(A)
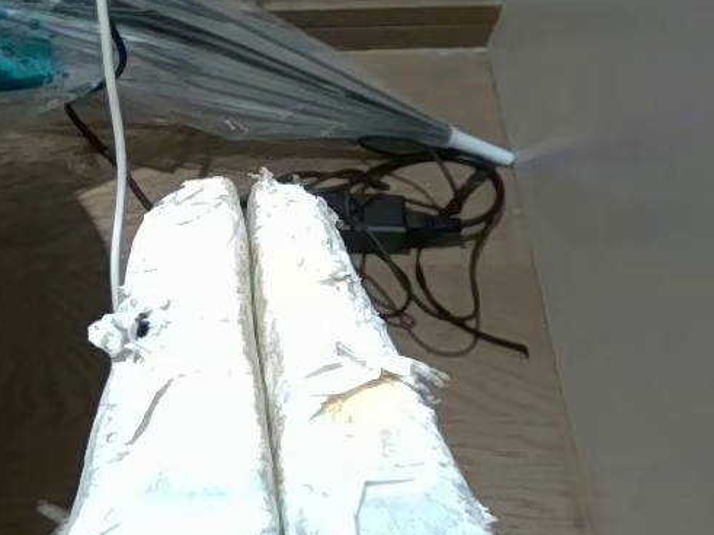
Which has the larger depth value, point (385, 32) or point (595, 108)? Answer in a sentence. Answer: Of point (385, 32) and point (595, 108), the one with the larger depth is point (385, 32).
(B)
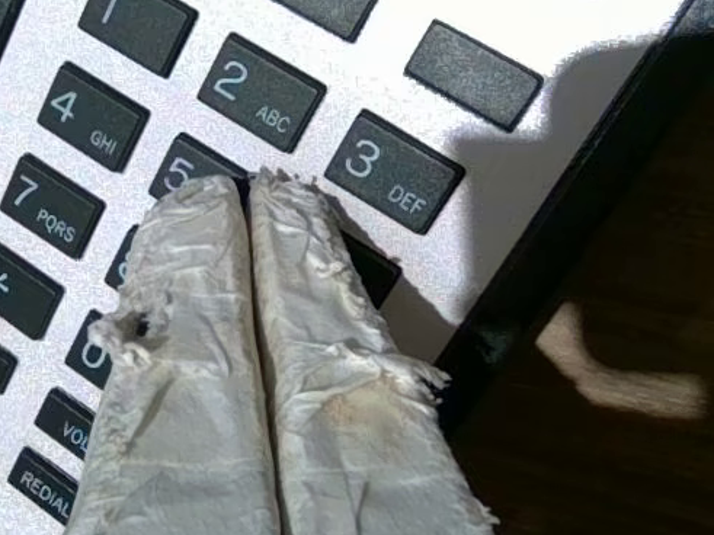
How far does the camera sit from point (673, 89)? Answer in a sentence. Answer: The z-distance from the camera to point (673, 89) is 11.2 cm.
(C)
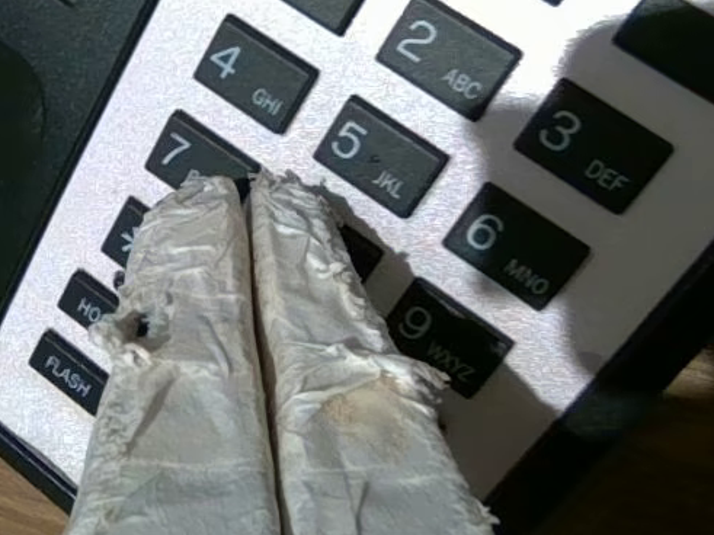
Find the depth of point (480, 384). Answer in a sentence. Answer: Point (480, 384) sits 12.0 cm from the camera.
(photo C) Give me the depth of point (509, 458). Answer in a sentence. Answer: The distance from the camera to point (509, 458) is 12.1 cm.
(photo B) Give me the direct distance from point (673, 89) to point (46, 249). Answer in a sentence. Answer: The distance from point (673, 89) to point (46, 249) is 8.3 cm.
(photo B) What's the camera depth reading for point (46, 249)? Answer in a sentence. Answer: Point (46, 249) lies at roughly 13.0 cm from the camera.
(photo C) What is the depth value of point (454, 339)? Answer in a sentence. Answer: From where the picture was taken, point (454, 339) is about 12.0 cm away.
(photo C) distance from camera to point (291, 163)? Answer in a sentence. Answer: The distance between the lens and point (291, 163) is 12.0 cm.
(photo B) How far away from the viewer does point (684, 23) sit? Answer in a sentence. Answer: Looking through the camera, point (684, 23) is about 11.0 cm away.
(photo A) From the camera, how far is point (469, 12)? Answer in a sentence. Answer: As far as I can tell, point (469, 12) is 90.6 cm from the camera.
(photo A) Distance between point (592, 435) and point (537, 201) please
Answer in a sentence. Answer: From point (592, 435) to point (537, 201) it is 20.3 cm.
